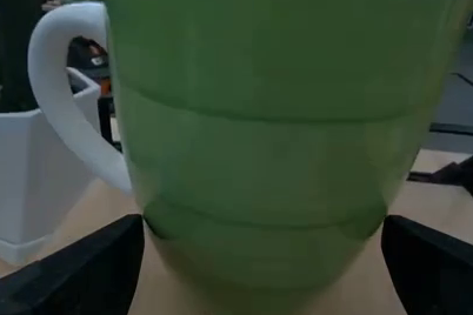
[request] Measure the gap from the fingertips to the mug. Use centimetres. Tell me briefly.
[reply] Distance from the fingertips to the mug: 6.5 cm.
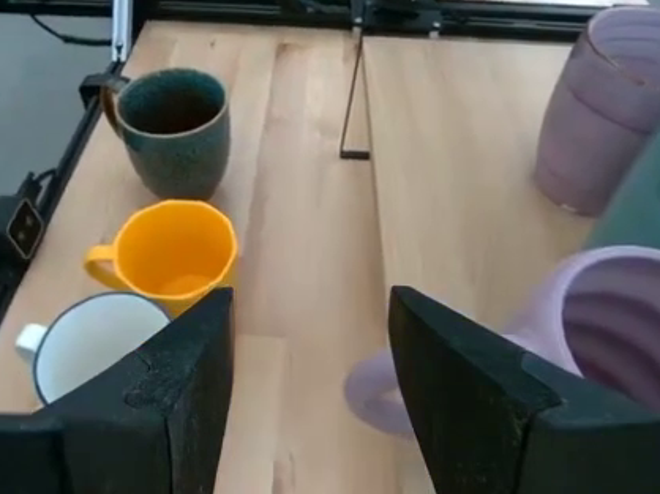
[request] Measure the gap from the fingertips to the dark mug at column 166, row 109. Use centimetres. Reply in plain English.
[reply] Distance from the fingertips to the dark mug at column 166, row 109: 41.9 cm.
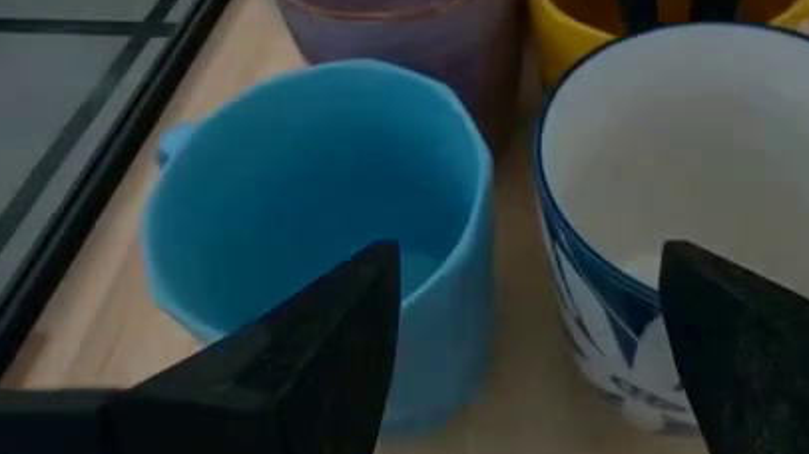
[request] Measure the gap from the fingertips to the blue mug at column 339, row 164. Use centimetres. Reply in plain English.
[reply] Distance from the fingertips to the blue mug at column 339, row 164: 11.0 cm.
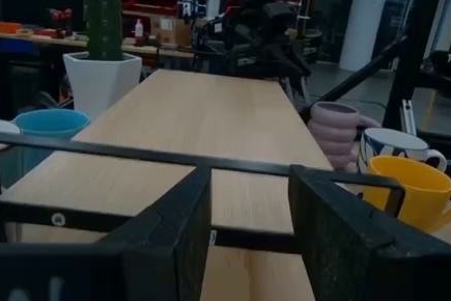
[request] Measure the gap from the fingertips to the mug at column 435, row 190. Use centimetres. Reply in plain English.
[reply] Distance from the fingertips to the mug at column 435, row 190: 35.0 cm.
